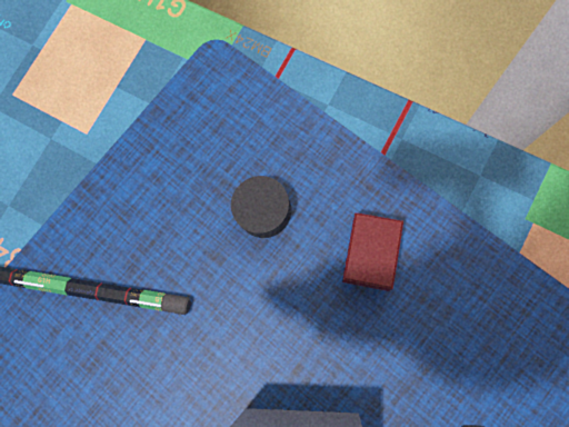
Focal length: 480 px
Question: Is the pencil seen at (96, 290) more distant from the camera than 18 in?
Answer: no

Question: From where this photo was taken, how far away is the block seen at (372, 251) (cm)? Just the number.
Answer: 25.4

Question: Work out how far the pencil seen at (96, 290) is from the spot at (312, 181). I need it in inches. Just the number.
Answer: 5.6

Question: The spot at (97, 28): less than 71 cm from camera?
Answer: yes

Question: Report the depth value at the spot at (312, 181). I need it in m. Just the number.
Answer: 0.291

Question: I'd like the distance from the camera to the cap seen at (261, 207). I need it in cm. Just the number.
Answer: 27.1

